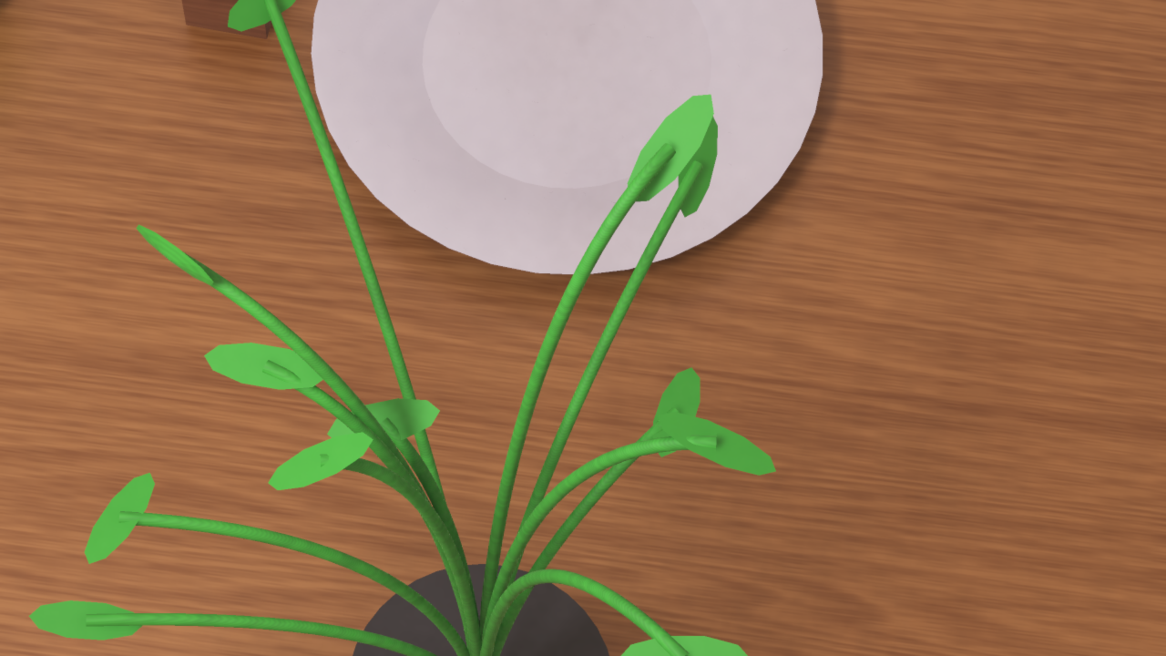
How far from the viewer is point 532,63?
121.1 centimetres

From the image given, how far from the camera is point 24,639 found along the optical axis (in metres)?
1.108

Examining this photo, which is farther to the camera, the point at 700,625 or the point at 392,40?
the point at 392,40

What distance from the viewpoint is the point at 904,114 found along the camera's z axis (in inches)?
47.69

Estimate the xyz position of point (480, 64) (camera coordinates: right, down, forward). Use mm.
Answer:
(-41, -106, 1211)

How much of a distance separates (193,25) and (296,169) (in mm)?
78

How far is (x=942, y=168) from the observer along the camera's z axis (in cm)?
120.2

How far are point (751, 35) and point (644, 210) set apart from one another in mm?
91

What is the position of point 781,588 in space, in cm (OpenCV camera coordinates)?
(7.4, 9.7, 112.5)

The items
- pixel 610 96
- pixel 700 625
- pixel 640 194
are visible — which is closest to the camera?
pixel 640 194

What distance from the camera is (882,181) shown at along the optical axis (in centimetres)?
119.8

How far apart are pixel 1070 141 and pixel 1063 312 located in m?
0.076

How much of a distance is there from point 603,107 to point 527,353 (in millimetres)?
111

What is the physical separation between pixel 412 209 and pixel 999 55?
0.250 metres

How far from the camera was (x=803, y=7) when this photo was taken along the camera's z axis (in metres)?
1.212

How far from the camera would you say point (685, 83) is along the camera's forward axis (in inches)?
47.63

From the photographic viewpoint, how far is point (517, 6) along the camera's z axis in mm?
1222

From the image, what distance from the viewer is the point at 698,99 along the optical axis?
78.4cm

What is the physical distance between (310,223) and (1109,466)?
324mm

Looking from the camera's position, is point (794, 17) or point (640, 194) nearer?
point (640, 194)

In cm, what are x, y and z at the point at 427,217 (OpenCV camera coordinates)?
(-6.0, -4.3, 116.8)

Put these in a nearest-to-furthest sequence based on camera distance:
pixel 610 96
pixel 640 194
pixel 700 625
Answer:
pixel 640 194 < pixel 700 625 < pixel 610 96

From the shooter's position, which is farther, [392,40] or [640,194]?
[392,40]
